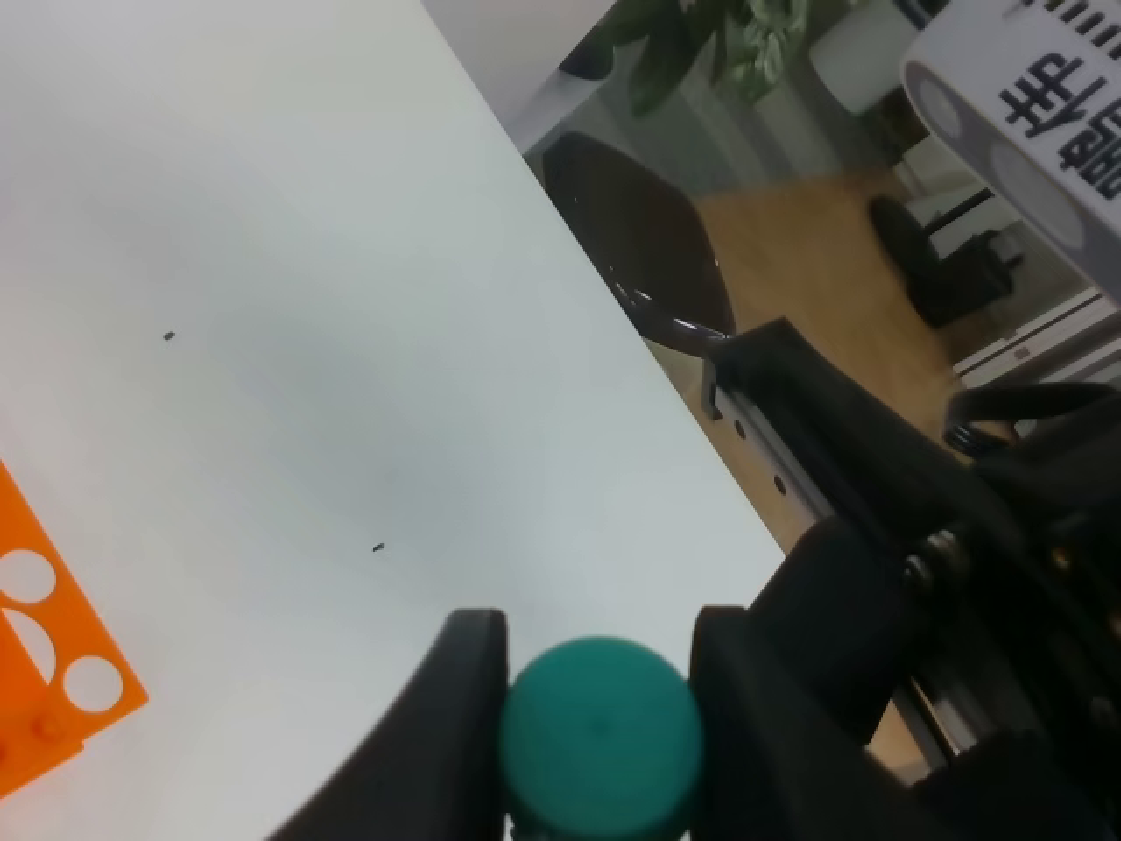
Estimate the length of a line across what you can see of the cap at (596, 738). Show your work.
Physical span ~ 2.0 cm
Opposite edges: (500, 738), (701, 738)
Span in the image = 701 - 500 = 201 px
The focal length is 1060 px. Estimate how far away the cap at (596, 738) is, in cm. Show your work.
Depth = focal length * physical span / span in the image = 1060 * 2.0 / 201 = 10.5 cm
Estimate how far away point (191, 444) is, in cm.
33.3
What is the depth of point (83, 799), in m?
0.267
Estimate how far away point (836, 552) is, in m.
0.173
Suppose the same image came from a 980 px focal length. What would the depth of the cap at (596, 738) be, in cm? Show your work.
Depth = focal length * physical span / span in the image = 980 * 2.0 / 201 = 9.8 cm
